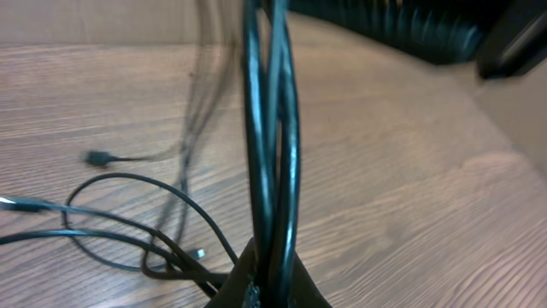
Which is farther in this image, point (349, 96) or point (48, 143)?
point (349, 96)

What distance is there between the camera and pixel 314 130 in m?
0.494

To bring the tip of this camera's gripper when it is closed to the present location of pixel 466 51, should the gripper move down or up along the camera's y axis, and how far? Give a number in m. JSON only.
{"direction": "up", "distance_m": 0.066}

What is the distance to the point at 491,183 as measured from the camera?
588mm

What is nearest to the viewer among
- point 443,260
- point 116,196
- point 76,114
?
point 116,196

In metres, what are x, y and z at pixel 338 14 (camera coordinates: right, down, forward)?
(0.022, -0.049, 0.096)

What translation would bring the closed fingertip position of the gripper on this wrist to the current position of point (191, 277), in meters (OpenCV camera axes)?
(-0.088, 0.097, 0.199)

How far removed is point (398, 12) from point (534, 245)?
0.671m

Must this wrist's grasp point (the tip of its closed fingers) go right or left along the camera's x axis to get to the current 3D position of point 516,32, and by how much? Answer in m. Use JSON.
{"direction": "right", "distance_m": 0.075}

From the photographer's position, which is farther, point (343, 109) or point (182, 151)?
point (343, 109)

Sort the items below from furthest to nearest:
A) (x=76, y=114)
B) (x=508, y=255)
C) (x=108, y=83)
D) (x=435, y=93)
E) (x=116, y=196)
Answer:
1. (x=435, y=93)
2. (x=508, y=255)
3. (x=108, y=83)
4. (x=76, y=114)
5. (x=116, y=196)

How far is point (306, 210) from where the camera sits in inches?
15.78

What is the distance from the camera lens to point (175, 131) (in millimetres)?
400

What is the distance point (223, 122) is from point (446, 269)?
41.6cm

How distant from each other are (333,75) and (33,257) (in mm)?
566

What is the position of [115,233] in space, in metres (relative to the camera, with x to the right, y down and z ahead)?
(-0.175, 0.087, 0.304)

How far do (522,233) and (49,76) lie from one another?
33.45 inches

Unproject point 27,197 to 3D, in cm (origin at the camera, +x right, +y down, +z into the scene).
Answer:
(-26.5, 4.6, 29.5)

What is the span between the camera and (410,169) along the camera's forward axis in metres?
0.524

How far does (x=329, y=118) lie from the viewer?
1.725 ft

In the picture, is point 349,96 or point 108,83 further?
point 349,96

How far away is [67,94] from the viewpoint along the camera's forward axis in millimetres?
375

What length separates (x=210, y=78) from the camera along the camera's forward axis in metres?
0.480

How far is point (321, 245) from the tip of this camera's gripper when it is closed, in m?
0.304

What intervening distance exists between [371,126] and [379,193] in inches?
6.00

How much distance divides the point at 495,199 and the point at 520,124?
277 mm

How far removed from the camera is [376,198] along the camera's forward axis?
458 millimetres
